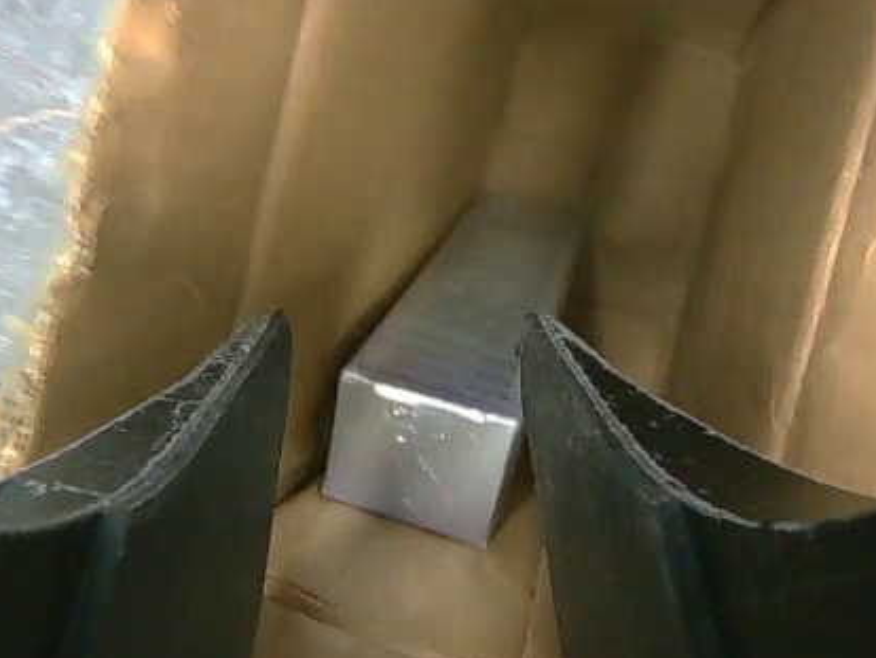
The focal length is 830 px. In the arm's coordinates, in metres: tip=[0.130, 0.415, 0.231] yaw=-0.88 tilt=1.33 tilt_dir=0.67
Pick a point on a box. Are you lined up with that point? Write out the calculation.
Box: pixel (426, 445)
Spot straight below the gripper: (384, 404)
Gap right in the picture: about 0.011 m
Gap up in the picture: about -0.009 m
Picture right, in the arm's axes = (cos(yaw), sin(yaw)) = (cos(-0.88), sin(-0.88)) = (0.637, -0.771)
Picture up, in the arm's axes = (-sin(yaw), cos(yaw)) = (0.771, 0.637)
Move = gap right * picture right + gap up * picture up = 0.011 * (0.637, -0.771) + (-0.009) * (0.771, 0.637) = (0.000, -0.014) m
Target = tip + move = (0.130, 0.415) + (0.000, -0.014) = (0.130, 0.401) m
Distance to move = sqrt(0.000^2 + (-0.014)^2) = 0.014 m
Lined up (within 0.02 m)? 0.014 < 0.02, so yes
